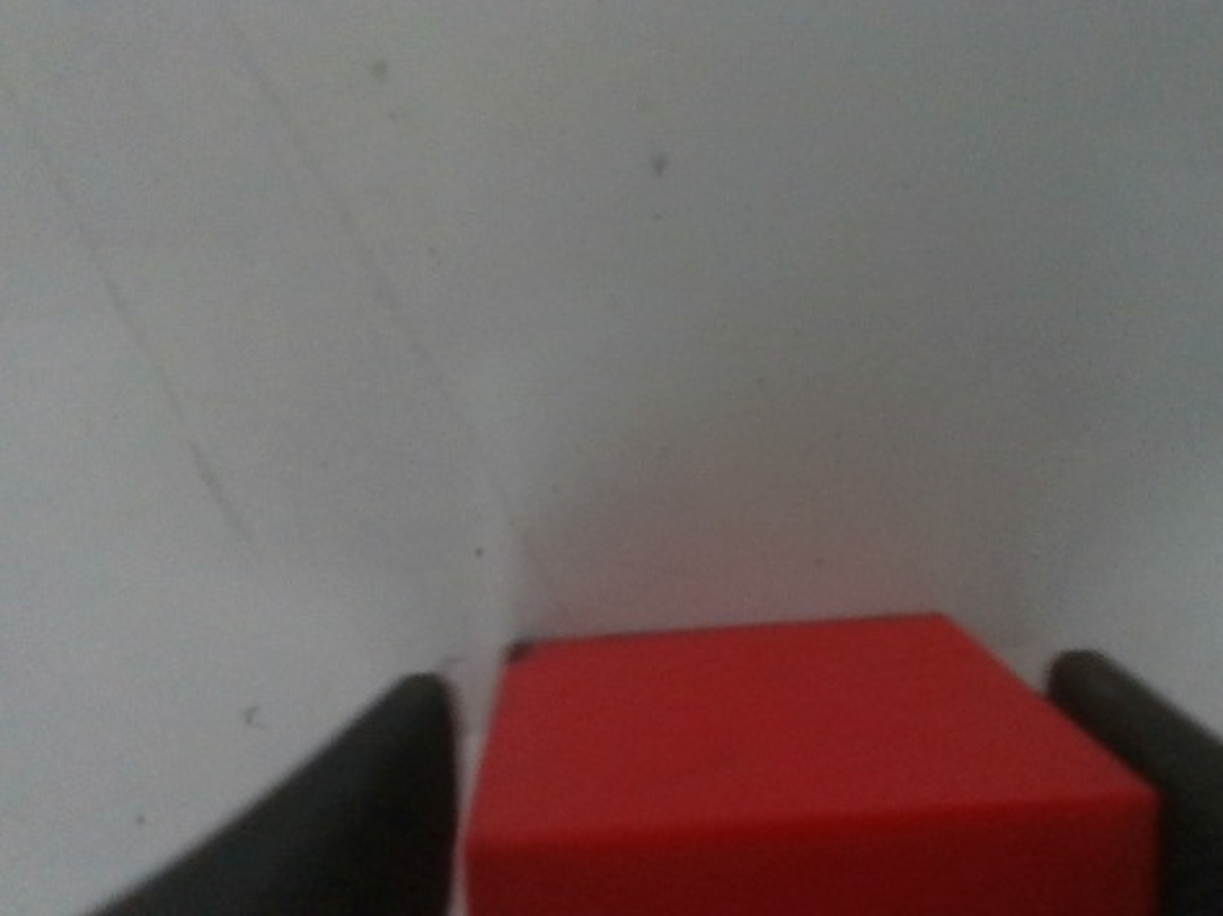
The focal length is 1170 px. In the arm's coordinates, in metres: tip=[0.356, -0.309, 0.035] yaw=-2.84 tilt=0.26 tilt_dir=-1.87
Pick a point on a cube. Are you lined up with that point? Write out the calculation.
Cube: pixel (808, 777)
Going straight down, the gripper lands at: (751, 755)
Gap right in the picture ≈ 0.001 m
Gap up in the picture ≈ 0.007 m
Picture right, in the arm's axes = (cos(yaw), sin(yaw)) = (cos(-2.84), sin(-2.84)) = (-0.955, -0.297)
Picture up, in the arm's axes = (-sin(yaw), cos(yaw)) = (0.297, -0.955)
Move = gap right × picture right + gap up × picture up = 0.001 × (-0.955, -0.297) + 0.007 × (0.297, -0.955) = (0.001, -0.007) m
Goal = tip + move = (0.356, -0.309) + (0.001, -0.007) = (0.357, -0.316) m
Distance to move = √(0.001² + (-0.007)²) = 0.007 m
Lined up (within 0.02 m)? 0.007 < 0.02, so yes
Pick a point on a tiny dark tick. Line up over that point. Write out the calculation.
Tiny dark tick: pixel (479, 552)
Going straight down, the gripper lands at: (751, 755)
Gap right in the picture ≈ -0.027 m
Gap up in the picture ≈ 0.019 m
Picture right, in the arm's axes = (cos(yaw), sin(yaw)) = (cos(-2.84), sin(-2.84)) = (-0.955, -0.297)
Picture up, in the arm's axes = (-sin(yaw), cos(yaw)) = (0.297, -0.955)
Move = gap right × picture right + gap up × picture up = -0.027 × (-0.955, -0.297) + 0.019 × (0.297, -0.955) = (0.031, -0.010) m
Goal = tip + move = (0.356, -0.309) + (0.031, -0.010) = (0.387, -0.319) m
Distance to move = √(0.031² + (-0.010)²) = 0.033 m
Lined up before moving (within 0.02 m)? 0.033 ≥ 0.02, so no
